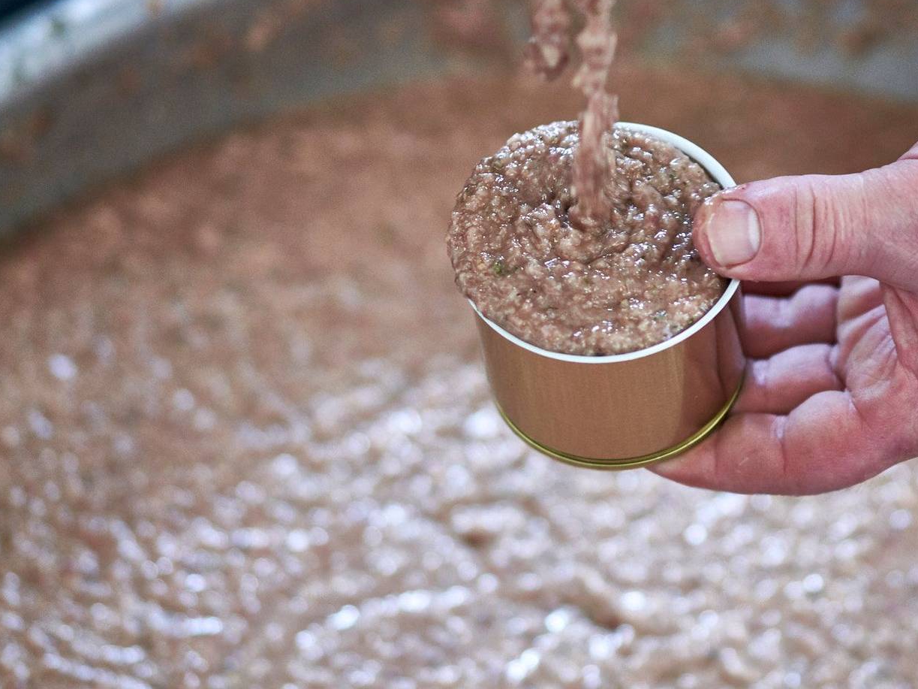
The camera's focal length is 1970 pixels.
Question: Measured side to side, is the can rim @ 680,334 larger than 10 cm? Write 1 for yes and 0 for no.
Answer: 0

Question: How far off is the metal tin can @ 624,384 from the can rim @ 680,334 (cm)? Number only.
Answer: 1.9

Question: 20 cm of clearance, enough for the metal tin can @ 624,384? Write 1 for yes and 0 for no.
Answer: 1

